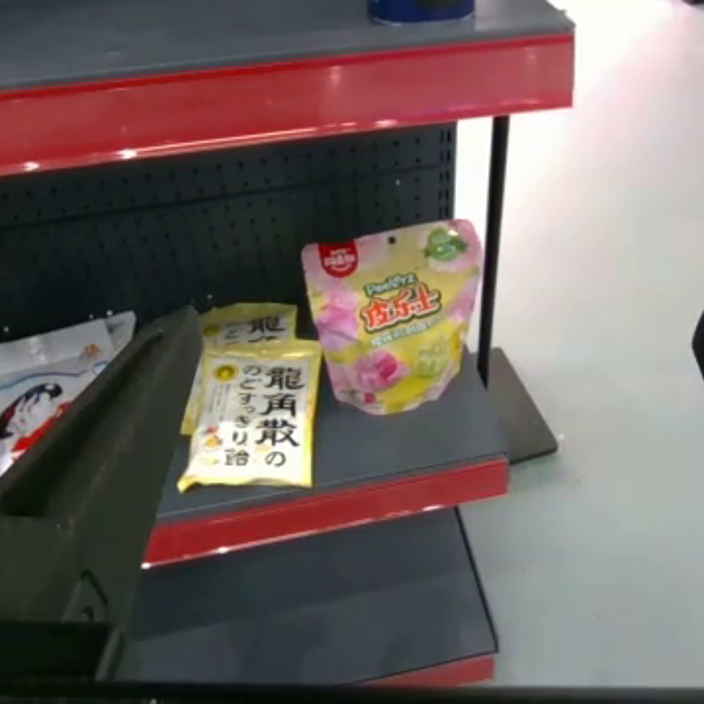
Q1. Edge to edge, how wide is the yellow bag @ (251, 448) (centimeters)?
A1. 11.9cm.

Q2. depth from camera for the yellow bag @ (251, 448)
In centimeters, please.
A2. 64.7cm.

